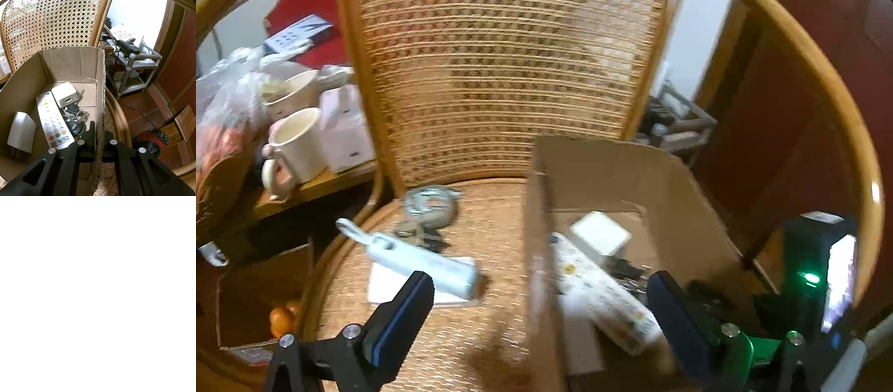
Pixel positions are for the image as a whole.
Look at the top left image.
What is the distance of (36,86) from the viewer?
0.622ft

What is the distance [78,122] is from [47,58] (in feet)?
0.564

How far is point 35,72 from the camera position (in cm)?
17.7

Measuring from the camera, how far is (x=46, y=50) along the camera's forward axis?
0.577 feet

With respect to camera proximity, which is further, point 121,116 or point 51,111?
point 121,116

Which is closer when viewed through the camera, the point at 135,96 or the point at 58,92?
the point at 58,92

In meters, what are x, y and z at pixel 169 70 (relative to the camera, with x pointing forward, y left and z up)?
(0.670, -0.691, 0.266)

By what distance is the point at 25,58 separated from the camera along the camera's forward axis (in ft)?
0.748

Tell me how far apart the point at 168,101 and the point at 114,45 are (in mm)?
768

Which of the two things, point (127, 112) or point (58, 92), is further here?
point (127, 112)

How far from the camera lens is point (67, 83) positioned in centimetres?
20.7

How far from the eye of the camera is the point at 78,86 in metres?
0.239

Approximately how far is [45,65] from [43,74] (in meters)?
0.029

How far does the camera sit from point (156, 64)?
1.921ft

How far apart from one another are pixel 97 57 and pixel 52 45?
16.3 cm

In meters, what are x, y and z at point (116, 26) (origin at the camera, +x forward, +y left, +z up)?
(0.668, -0.176, 0.678)

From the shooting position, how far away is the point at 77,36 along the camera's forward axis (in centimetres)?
21.6
